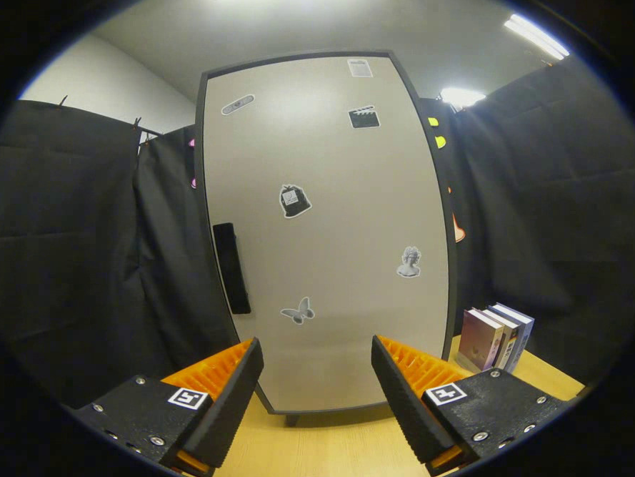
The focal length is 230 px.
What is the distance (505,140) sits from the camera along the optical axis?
718 millimetres

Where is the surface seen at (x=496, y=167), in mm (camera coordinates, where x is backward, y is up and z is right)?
(-805, 382, 830)

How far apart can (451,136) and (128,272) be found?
170.9 cm

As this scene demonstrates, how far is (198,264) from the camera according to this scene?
85.5 centimetres

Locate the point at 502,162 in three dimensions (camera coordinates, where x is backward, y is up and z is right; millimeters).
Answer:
(-768, 403, 844)

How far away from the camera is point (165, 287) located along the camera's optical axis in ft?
2.646

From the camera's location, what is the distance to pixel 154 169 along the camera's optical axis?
2.999ft

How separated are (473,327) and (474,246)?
2.132 feet

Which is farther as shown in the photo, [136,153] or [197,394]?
[136,153]

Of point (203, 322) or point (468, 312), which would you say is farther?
point (203, 322)

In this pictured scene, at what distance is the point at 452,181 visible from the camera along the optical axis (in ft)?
3.249

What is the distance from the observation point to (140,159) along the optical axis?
895 millimetres

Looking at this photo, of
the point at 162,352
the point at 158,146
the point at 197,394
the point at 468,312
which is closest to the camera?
the point at 197,394

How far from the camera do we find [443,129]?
1.003 meters

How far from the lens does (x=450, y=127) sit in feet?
3.264

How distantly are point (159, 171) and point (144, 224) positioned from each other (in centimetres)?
30.9

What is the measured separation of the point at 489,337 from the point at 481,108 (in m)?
1.176
